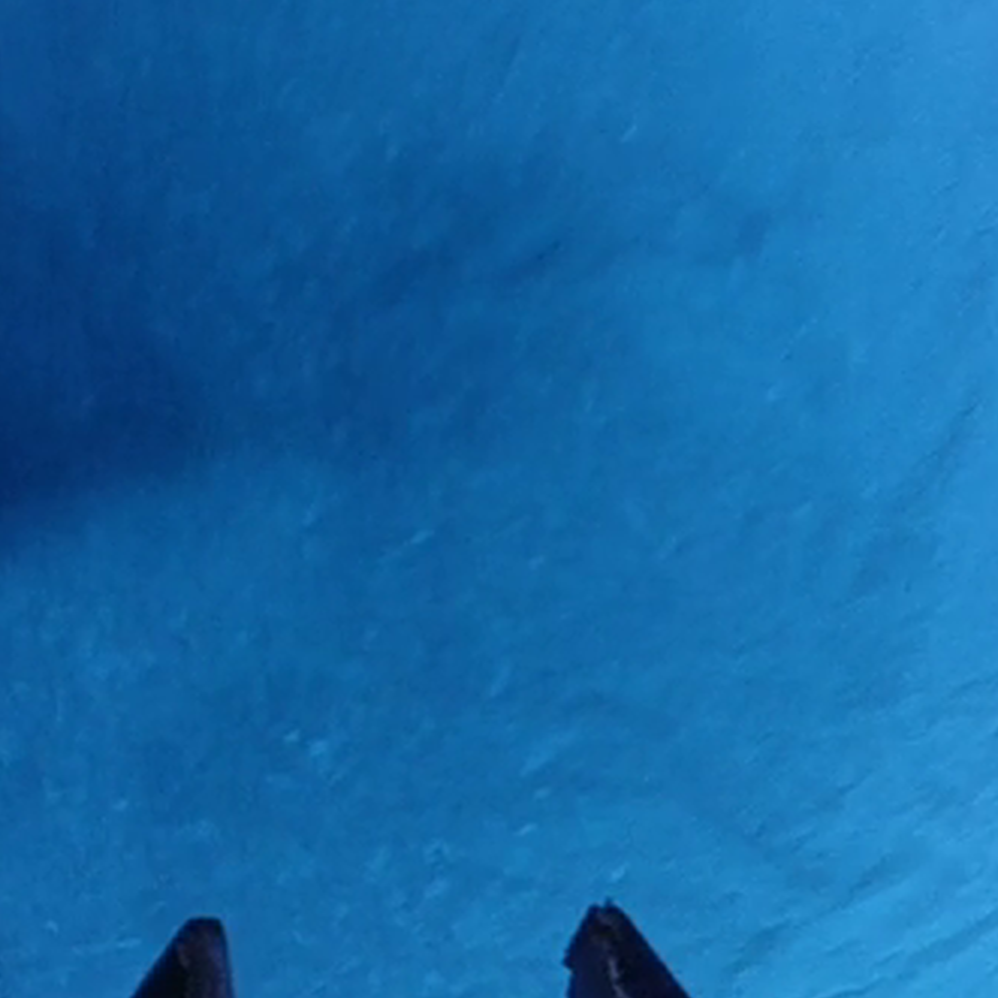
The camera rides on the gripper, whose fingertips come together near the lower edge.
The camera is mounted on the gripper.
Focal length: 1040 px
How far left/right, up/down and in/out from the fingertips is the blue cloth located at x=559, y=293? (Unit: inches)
Right 1.0 inches, up 1.5 inches, forward 3.6 inches.
